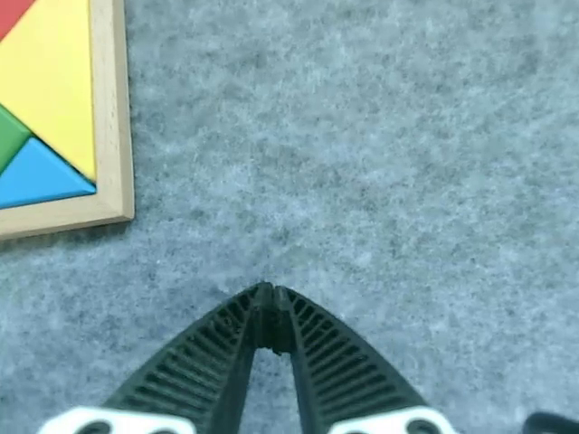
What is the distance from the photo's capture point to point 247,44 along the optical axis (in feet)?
0.499

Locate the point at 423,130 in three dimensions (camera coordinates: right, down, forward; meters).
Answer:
(0.042, -0.029, 0.139)

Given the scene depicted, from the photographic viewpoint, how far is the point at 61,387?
0.141m

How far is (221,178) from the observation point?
0.477ft

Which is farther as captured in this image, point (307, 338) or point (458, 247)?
point (458, 247)

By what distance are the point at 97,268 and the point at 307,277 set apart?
0.075 m

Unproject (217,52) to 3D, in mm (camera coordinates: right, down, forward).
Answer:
(-31, -62, 153)

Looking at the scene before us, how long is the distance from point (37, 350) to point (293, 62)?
13.7 cm

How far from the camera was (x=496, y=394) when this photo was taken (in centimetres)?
12.4

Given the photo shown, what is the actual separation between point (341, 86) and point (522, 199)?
0.071 m

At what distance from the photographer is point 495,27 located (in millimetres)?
140

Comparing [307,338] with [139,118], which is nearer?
[307,338]

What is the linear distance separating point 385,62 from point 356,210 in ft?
0.175

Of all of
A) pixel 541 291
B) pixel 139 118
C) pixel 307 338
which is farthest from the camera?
pixel 139 118

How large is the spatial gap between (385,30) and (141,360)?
5.63 inches

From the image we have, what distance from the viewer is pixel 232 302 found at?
0.113 meters

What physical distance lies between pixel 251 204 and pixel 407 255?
2.18 inches

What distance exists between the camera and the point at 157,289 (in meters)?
0.142

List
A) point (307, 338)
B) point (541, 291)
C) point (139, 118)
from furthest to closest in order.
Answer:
point (139, 118) > point (541, 291) > point (307, 338)

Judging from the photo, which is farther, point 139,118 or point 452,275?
point 139,118

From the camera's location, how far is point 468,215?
13.3cm

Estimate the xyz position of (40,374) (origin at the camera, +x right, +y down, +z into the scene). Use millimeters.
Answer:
(-91, 55, 143)

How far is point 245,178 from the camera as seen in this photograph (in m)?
0.144
